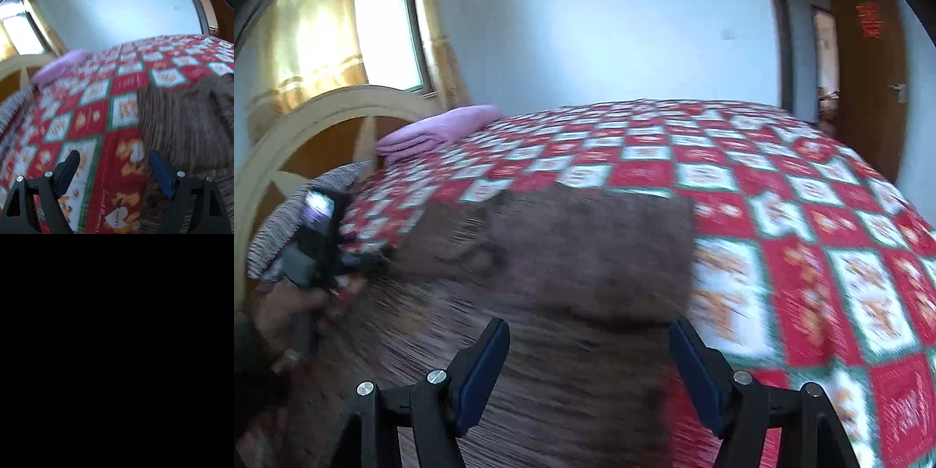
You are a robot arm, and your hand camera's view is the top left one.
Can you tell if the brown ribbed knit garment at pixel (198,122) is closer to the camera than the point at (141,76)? Yes.
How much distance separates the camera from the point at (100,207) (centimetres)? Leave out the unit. 9.7
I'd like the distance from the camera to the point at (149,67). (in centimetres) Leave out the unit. 30.9
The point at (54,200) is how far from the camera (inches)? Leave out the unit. 1.6
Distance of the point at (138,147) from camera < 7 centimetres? No.
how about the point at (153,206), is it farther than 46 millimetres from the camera Yes.
